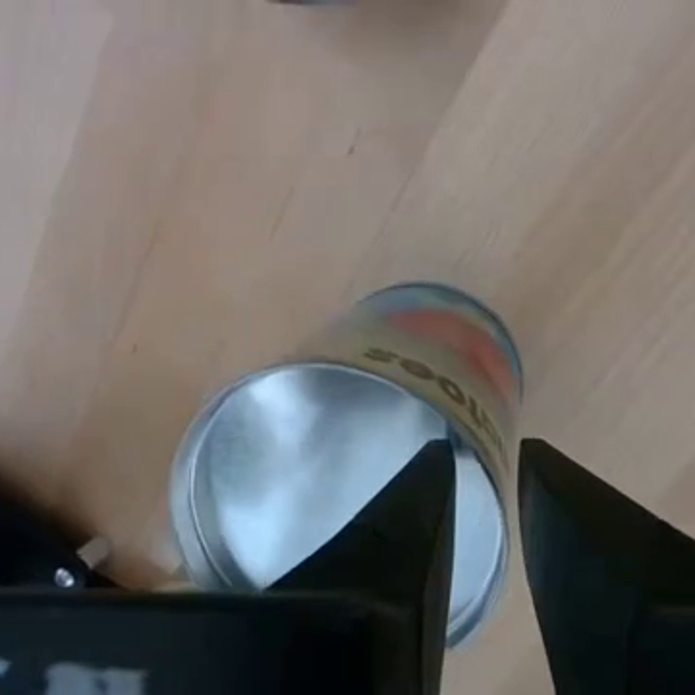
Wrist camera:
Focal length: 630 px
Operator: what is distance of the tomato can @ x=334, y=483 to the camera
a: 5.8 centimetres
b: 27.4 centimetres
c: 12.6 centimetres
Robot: c: 12.6 centimetres
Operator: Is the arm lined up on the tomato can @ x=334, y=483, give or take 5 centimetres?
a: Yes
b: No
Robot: a: Yes
